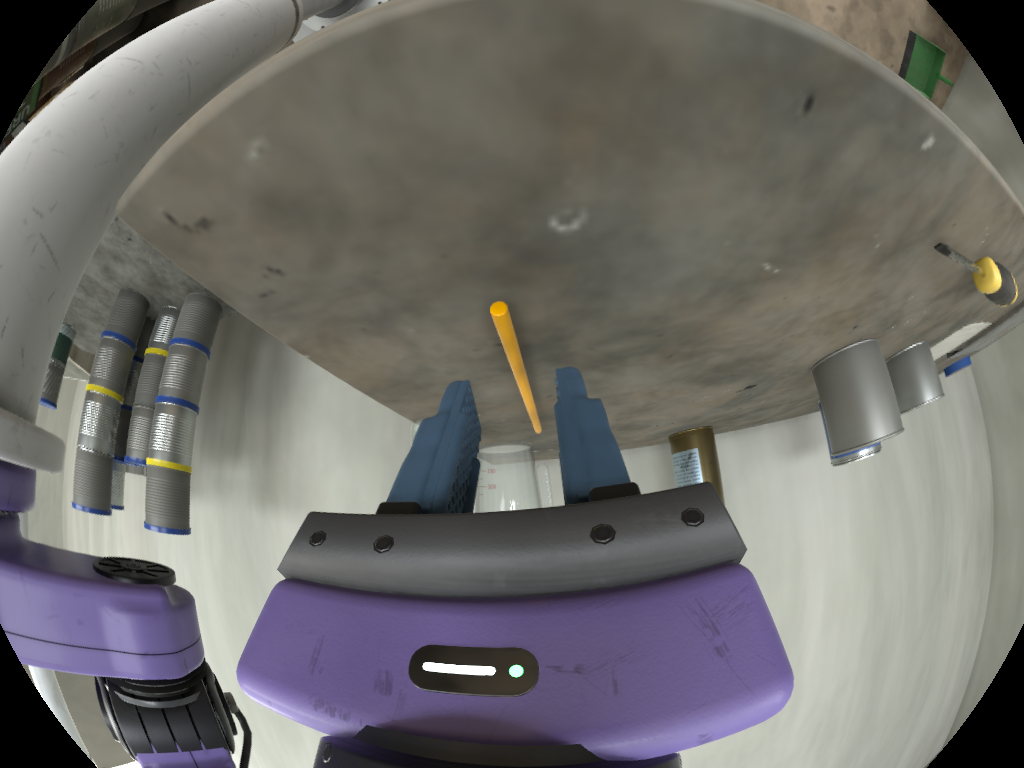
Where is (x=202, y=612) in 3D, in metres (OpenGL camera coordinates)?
(-1.004, -0.741, -0.590)

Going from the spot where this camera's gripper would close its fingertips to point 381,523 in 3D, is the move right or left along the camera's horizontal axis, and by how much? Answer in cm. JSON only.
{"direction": "left", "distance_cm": 3.0}

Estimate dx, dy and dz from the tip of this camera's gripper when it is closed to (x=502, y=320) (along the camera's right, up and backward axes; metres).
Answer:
(-0.006, 0.033, 0.022)

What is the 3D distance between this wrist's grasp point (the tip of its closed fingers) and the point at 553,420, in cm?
18.2

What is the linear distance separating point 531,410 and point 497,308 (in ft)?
0.466

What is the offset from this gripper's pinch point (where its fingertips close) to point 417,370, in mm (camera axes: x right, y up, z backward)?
(-55, 15, -34)

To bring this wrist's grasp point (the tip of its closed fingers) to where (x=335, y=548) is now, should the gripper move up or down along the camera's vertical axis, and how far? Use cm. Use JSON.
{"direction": "down", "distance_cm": 2.7}

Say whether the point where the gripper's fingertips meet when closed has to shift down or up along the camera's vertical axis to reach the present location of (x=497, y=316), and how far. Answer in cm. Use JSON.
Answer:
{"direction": "up", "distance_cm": 3.4}

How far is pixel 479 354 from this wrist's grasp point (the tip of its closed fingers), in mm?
37

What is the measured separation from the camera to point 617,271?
11.6 centimetres

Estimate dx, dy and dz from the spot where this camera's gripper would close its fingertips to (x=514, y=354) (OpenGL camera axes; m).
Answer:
(-0.001, 0.022, -0.009)

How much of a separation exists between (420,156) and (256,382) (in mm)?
1051

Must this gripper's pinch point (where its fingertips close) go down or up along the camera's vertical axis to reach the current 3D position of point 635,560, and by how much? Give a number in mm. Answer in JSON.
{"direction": "down", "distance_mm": 22}

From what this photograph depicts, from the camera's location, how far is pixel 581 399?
0.117 metres

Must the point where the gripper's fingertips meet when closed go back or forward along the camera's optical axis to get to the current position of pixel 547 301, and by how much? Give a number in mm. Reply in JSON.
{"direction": "back", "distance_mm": 20}

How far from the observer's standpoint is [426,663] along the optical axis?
1.45 inches

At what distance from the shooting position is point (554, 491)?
2.027 feet

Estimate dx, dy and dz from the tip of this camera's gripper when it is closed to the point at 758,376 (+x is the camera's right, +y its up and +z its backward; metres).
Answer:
(0.223, 0.015, -0.101)

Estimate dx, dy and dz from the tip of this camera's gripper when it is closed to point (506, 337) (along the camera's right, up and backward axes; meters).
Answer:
(-0.004, 0.028, 0.008)
